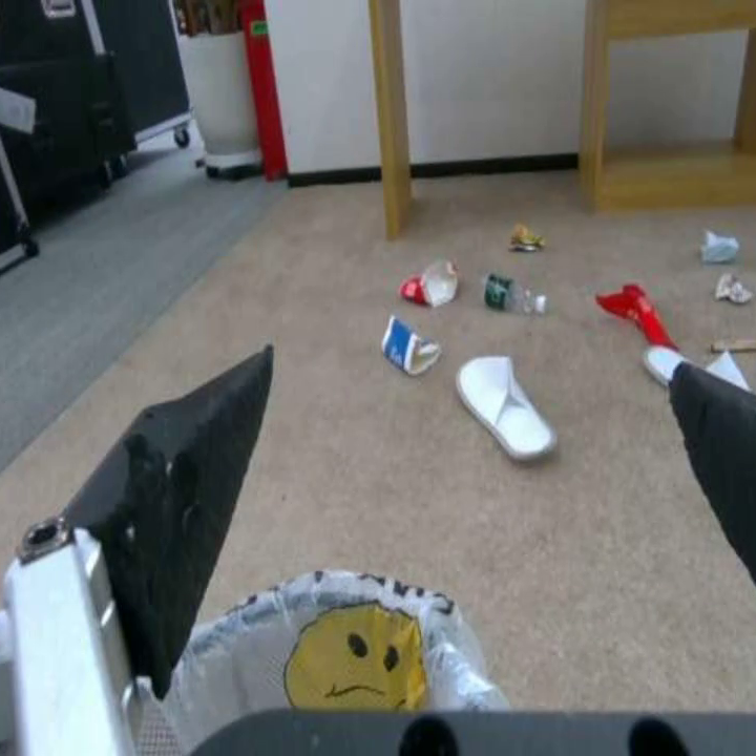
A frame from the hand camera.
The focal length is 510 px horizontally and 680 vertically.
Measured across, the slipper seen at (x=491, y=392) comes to 9.0 cm.
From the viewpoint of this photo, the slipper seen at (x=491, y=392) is 90.4 cm away.
